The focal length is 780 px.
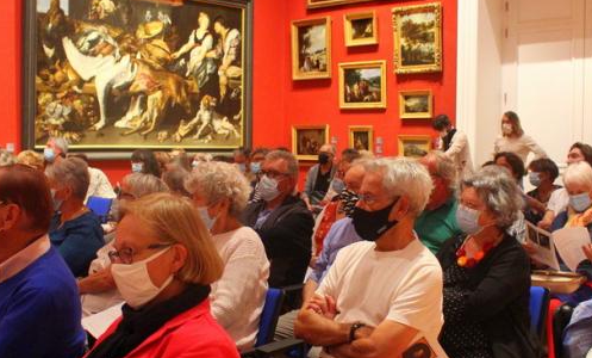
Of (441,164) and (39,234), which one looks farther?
(441,164)

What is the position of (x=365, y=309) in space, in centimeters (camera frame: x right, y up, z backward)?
(30, -57, -338)

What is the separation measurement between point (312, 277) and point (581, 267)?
1.97 m

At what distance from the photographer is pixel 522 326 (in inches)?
143

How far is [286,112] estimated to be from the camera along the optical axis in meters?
15.5

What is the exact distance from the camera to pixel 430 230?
207 inches

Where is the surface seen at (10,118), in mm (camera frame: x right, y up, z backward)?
(-4242, 893, -11583)

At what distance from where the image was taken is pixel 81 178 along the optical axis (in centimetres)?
537

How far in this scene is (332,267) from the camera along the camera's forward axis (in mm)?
3691

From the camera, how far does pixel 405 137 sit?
13347 mm

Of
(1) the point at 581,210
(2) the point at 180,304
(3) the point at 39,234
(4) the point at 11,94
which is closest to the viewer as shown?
(2) the point at 180,304

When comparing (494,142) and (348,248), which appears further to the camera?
(494,142)

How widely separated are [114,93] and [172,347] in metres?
10.9

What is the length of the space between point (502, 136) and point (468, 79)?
1225 mm

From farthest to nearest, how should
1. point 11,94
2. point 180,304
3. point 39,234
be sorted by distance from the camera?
point 11,94
point 39,234
point 180,304

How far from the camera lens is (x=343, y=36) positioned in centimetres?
1428

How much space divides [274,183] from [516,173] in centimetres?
288

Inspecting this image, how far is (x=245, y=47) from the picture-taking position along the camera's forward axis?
572 inches

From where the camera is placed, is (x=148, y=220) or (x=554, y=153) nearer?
(x=148, y=220)

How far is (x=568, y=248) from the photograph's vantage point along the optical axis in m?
5.06

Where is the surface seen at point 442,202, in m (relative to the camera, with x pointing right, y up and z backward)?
(1.03, -0.16, -5.44)

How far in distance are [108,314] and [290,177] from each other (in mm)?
1975

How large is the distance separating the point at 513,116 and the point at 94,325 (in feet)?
28.5
